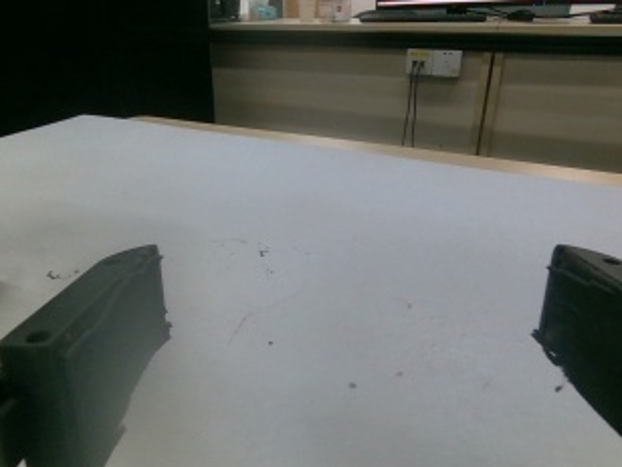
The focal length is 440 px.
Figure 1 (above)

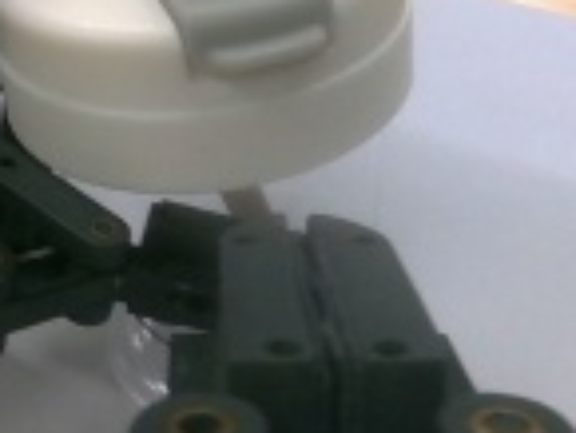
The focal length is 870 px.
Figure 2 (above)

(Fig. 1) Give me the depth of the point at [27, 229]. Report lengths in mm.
329 millimetres
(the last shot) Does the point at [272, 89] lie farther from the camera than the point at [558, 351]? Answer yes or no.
no
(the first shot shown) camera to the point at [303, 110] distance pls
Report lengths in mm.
1660 millimetres
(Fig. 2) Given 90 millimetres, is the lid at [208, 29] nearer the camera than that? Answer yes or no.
no
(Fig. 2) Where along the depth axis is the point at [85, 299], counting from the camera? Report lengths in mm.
145 millimetres
